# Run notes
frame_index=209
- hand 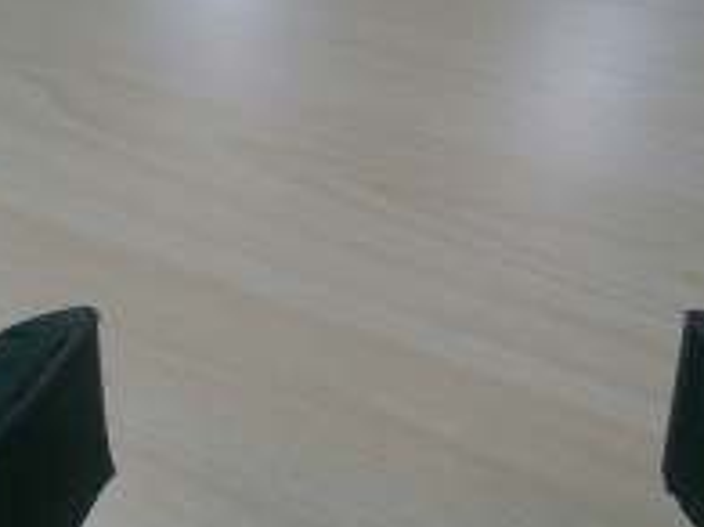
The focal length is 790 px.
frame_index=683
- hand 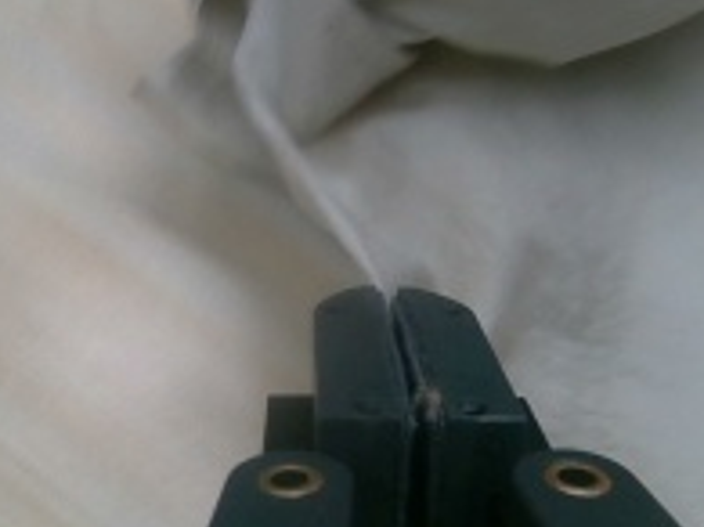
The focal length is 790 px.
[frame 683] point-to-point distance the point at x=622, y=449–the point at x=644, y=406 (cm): 1.2
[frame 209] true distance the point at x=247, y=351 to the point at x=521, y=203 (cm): 10.2
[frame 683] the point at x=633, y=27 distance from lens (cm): 18.6
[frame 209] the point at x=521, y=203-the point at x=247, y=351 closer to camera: point at x=247, y=351
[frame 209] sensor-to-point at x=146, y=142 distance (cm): 25.1
